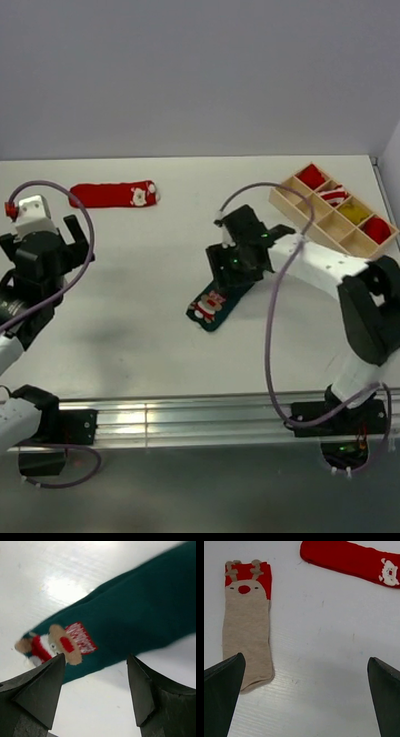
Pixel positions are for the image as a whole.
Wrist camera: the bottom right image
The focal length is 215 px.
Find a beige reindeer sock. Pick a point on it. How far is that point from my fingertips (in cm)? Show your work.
Where the fingertips would meet: at (305, 661), depth ≈ 14.9 cm
Beige reindeer sock: at (247, 628), depth ≈ 36.5 cm
Ahead = object depth - fingertip depth = 36.5 - 14.9 = 21.6 cm
Right of the fingertips ≈ -10.9 cm
Down from the fingertips ≈ -2.9 cm
Total distance = √(ahead² + right² + down²) = √(21.6² + (-10.9)² + (-2.9)²) = 24.4 cm
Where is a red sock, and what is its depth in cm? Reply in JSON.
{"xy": [356, 558], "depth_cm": 45.1}
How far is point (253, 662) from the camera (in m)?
0.35
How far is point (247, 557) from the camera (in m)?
0.43
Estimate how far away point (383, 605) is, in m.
0.43
